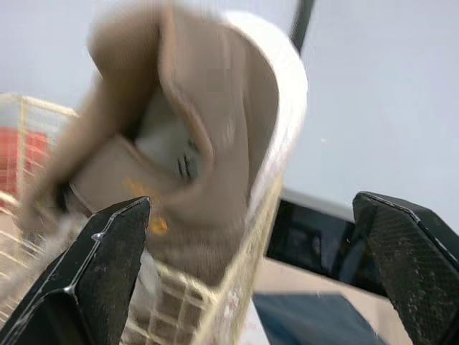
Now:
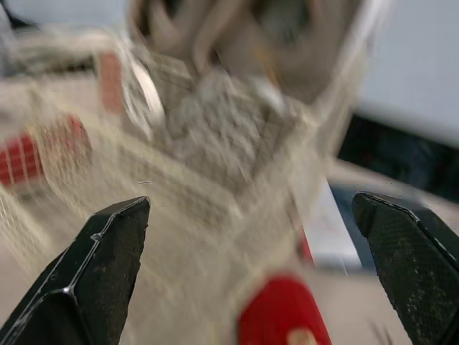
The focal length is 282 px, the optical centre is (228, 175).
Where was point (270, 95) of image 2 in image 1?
hidden
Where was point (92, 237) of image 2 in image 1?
on the gripper
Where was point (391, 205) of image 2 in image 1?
on the gripper
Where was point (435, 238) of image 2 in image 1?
on the gripper
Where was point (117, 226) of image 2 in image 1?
on the gripper
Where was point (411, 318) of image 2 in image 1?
on the gripper
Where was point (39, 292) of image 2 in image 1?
on the gripper
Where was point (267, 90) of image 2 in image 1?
hidden
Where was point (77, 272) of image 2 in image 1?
on the gripper
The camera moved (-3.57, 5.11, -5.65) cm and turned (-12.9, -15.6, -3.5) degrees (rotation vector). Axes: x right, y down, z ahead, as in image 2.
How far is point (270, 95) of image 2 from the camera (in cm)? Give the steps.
In image 1: hidden, so can't triangulate
Estimated depth ≈ 19.1 cm
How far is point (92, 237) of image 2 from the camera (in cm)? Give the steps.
In image 1: it moves with the camera, so can't triangulate
Estimated depth ≈ 6.7 cm
